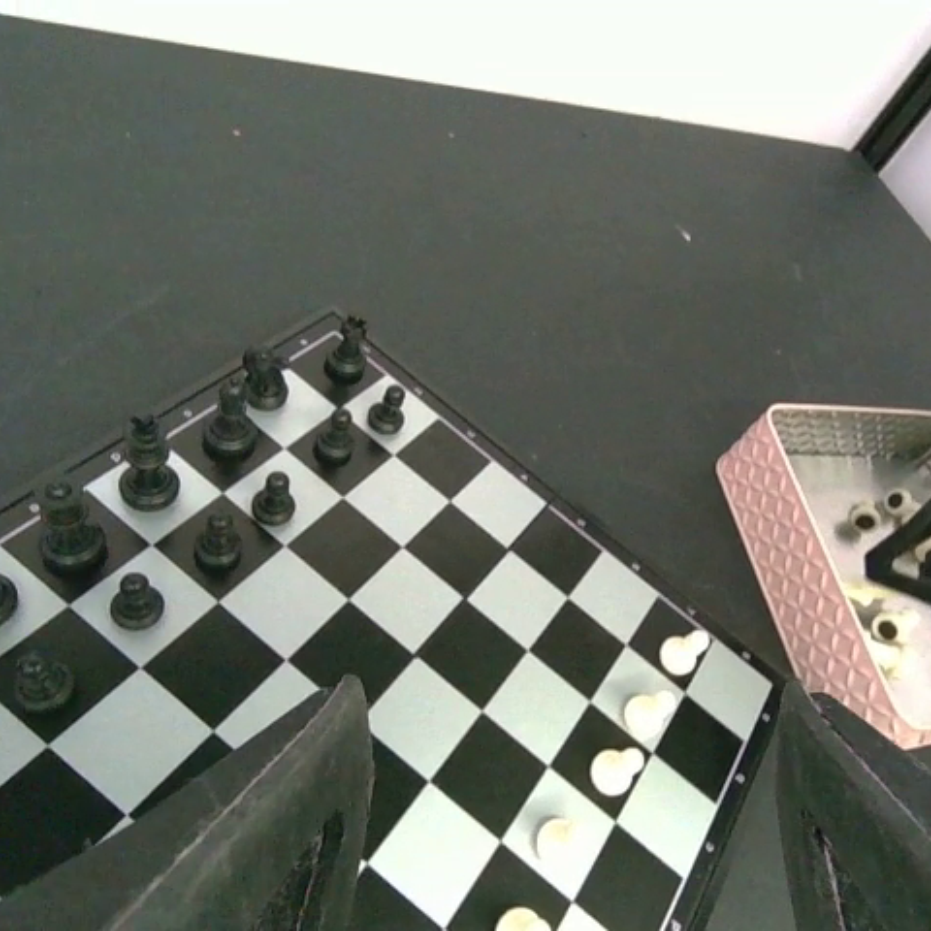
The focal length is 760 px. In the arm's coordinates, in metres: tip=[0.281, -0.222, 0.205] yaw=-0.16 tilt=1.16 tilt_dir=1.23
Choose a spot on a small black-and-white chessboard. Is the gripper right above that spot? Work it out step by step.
Small black-and-white chessboard: pixel (427, 573)
Spot straight below the gripper: (343, 926)
Gap right in the picture ≈ 0.010 m
Gap up in the picture ≈ 0.123 m
Picture right, in the arm's axes = (cos(yaw), sin(yaw)) = (cos(-0.16), sin(-0.16)) = (0.987, -0.159)
Picture up, in the arm's axes = (-sin(yaw), cos(yaw)) = (0.159, 0.987)
Move = gap right × picture right + gap up × picture up = 0.010 × (0.987, -0.159) + 0.123 × (0.159, 0.987) = (0.029, 0.120) m
New position = tip + move = (0.281, -0.222) + (0.029, 0.120) = (0.310, -0.102) m
Length of the move = √(0.029² + 0.120²) = 0.123 m
Lined up (within 0.02 m)? 0.123 ≥ 0.02, so no
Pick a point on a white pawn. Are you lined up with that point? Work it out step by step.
White pawn: pixel (677, 654)
Spot straight below the gripper: (343, 926)
Gap right in the picture ≈ 0.117 m
Gap up in the picture ≈ 0.106 m
Picture right, in the arm's axes = (cos(yaw), sin(yaw)) = (cos(-0.16), sin(-0.16)) = (0.987, -0.159)
Picture up, in the arm's axes = (-sin(yaw), cos(yaw)) = (0.159, 0.987)
Move = gap right × picture right + gap up × picture up = 0.117 × (0.987, -0.159) + 0.106 × (0.159, 0.987) = (0.132, 0.086) m
New position = tip + move = (0.281, -0.222) + (0.132, 0.086) = (0.413, -0.136) m
Length of the move = √(0.132² + 0.086²) = 0.158 m
Lined up (within 0.02 m)? 0.158 ≥ 0.02, so no
